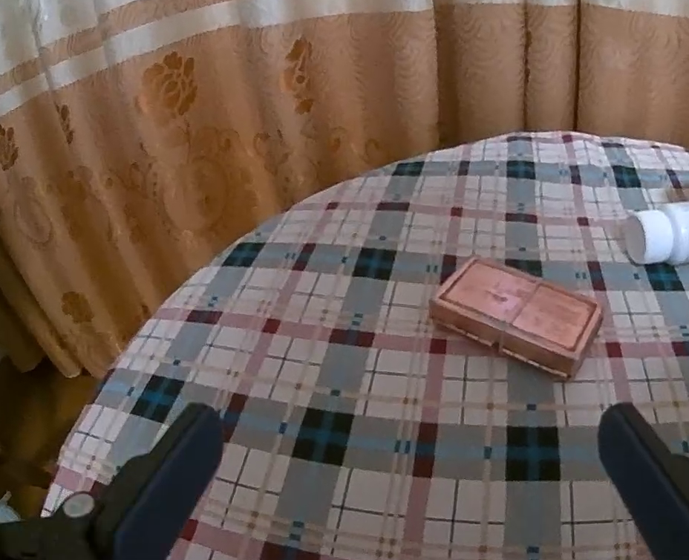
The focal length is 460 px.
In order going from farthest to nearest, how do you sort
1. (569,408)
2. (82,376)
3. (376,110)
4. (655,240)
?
1. (82,376)
2. (376,110)
3. (655,240)
4. (569,408)

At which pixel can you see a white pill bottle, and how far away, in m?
(676, 233), 0.193 m

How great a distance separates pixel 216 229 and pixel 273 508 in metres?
0.495

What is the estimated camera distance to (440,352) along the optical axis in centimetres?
20.0

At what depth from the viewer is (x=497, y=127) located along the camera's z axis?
404 millimetres

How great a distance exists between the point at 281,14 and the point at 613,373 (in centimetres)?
38.9

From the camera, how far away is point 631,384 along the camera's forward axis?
16.3 cm

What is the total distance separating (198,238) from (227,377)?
42.4 centimetres

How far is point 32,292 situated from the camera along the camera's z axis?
777 mm

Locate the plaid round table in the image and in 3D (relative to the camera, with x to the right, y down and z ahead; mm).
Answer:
[393,513], at (15, 83, 146)

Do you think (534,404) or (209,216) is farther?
(209,216)

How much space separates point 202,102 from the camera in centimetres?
51.6

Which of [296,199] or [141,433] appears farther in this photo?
[296,199]

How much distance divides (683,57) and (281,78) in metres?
0.379

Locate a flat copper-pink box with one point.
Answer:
[516, 316]

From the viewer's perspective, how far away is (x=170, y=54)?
0.460m

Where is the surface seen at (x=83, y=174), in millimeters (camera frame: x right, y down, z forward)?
(-383, -148, 569)

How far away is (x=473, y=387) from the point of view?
18.2 centimetres

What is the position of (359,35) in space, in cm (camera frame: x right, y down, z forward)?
(0.9, -25.7, 43.0)

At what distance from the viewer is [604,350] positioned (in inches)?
7.09
